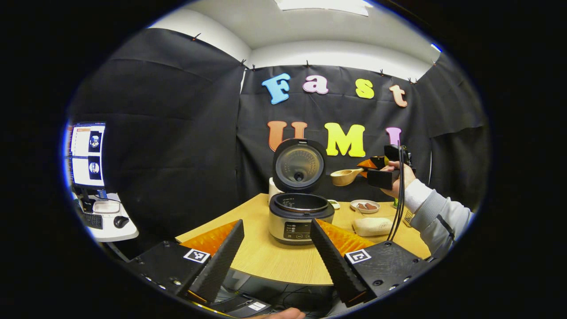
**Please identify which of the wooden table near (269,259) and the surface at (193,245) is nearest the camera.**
the surface at (193,245)

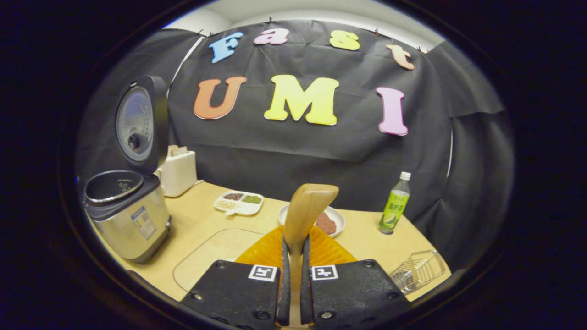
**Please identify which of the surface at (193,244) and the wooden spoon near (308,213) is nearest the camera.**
the wooden spoon near (308,213)

